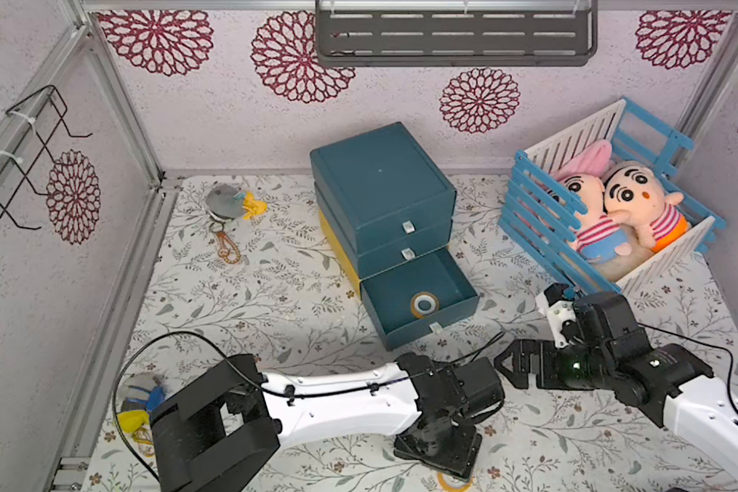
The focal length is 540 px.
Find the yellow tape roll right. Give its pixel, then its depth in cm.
(422, 304), 101.2 cm
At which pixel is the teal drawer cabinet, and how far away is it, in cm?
(387, 208), 86.9 cm
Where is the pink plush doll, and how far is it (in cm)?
(598, 234), 98.1 cm
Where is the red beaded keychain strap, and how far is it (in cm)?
(227, 248), 110.4 cm
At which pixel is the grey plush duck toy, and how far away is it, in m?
(224, 199), 1.099 m
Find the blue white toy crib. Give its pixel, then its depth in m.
(597, 200), 0.988 m
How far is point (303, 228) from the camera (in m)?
1.145
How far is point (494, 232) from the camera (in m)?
1.137
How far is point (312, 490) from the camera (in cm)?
81.9
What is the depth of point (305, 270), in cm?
107.9
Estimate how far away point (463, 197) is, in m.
1.202
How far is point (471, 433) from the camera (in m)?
0.732
